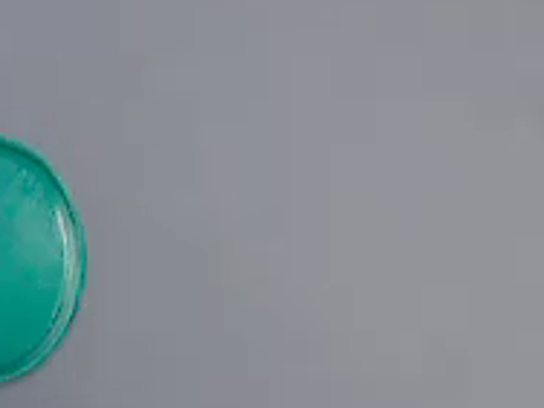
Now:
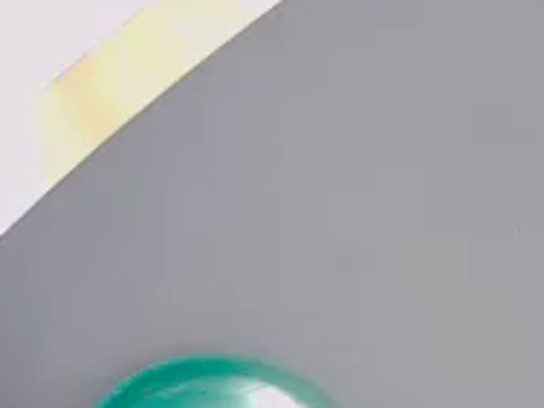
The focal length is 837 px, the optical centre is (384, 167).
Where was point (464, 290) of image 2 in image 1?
[128, 59]
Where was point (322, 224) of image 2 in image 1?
[31, 37]
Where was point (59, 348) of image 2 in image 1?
out of view
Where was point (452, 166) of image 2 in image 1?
out of view
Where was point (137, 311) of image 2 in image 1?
out of view
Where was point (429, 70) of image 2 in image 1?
out of view
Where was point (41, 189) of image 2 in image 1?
out of view
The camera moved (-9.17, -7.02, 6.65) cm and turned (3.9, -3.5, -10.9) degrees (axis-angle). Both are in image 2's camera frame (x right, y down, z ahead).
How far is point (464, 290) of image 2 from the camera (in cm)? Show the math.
Match in image 1: (128, 59)
Lens distortion: too large to triangulate
Depth by eye: about 23.1 cm
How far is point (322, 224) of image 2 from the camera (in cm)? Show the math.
Match in image 1: (31, 37)
Lens distortion: too large to triangulate
Depth by eye: about 23.3 cm
